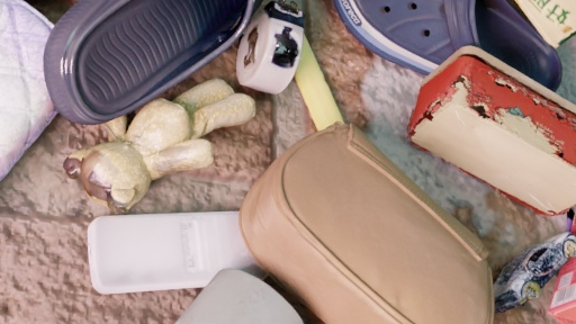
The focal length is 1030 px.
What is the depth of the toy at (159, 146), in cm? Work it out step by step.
Opposite edges: (83, 187), (251, 96)
True size ≈ 14.3 cm
Apparent size = sqrt((251 - 83)^2 + (187 - 96)^2) = 191 px
Distance = focal length * true size / apparent size = 1030 * 14.3 / 191 = 77.1 cm
